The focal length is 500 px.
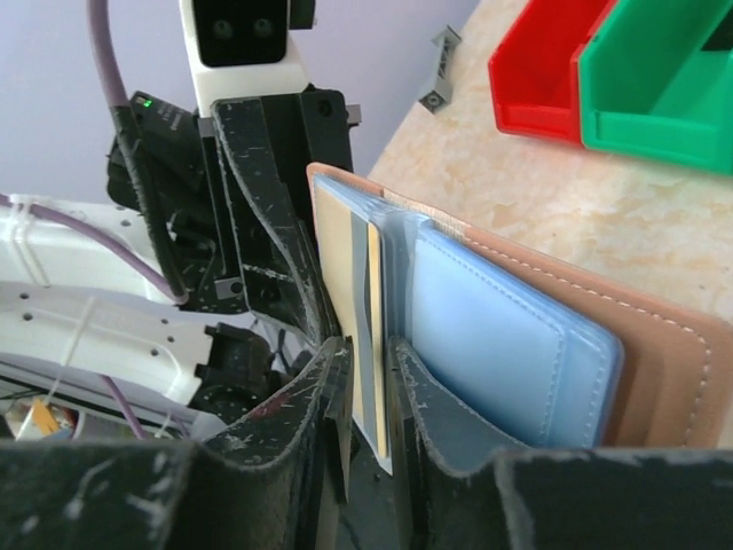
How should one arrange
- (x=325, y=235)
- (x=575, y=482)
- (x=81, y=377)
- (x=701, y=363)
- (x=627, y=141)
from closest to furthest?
(x=575, y=482)
(x=701, y=363)
(x=325, y=235)
(x=627, y=141)
(x=81, y=377)

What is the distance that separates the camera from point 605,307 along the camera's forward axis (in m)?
0.085

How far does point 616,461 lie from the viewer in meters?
0.033

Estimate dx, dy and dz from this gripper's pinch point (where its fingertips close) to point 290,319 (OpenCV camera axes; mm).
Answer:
(-34, -2, 73)

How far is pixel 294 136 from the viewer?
235mm

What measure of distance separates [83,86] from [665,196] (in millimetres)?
659

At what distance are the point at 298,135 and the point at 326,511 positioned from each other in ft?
0.587

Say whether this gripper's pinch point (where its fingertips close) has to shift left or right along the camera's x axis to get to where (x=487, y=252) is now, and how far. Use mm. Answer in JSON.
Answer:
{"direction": "right", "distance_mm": 27}

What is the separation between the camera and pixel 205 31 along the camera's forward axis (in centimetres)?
21.9

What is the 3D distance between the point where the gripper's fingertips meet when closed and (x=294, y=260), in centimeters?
6.1

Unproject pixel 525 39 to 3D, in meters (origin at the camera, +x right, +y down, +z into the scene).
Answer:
(0.146, -0.217, 0.451)

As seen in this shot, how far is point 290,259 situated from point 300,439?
12.7 centimetres

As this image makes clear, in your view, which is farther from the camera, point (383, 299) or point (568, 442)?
point (383, 299)

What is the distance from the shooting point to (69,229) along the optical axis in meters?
0.352

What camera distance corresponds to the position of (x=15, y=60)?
1.951 ft

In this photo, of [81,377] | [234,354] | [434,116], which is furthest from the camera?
[81,377]

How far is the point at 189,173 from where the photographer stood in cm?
29.9

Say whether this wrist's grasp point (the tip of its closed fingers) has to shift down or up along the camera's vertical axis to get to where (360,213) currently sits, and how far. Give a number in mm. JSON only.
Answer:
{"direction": "up", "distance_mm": 39}

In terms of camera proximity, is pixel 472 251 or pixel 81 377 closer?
pixel 472 251

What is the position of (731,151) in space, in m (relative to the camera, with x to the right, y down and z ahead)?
(0.207, -0.070, 0.273)

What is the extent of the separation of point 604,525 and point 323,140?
0.708 ft

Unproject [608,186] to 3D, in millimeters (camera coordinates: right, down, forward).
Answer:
(191, -70, 383)

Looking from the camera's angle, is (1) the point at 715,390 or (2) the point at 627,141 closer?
(1) the point at 715,390

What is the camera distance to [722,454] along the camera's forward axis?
3.3 centimetres

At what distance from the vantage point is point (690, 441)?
0.256 ft

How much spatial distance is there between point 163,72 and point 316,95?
1.698 ft

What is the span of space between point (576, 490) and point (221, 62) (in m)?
0.243
